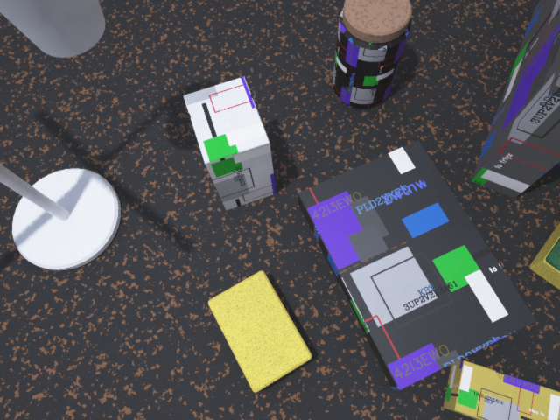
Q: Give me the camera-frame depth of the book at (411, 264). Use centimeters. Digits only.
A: 46.2
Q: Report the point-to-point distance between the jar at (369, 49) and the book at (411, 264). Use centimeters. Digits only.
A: 23.1
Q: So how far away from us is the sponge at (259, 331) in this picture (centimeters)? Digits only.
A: 44.4
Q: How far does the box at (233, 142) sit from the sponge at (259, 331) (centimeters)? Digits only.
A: 19.0
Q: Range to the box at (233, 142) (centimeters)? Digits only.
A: 41.7
